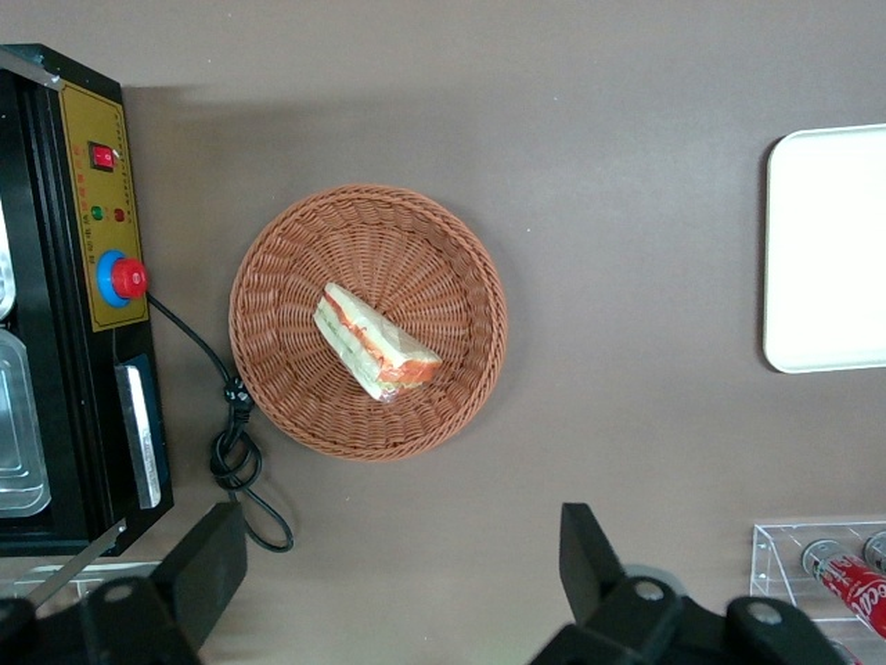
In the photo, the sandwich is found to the left of the gripper.
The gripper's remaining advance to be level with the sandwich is 35.4 cm.
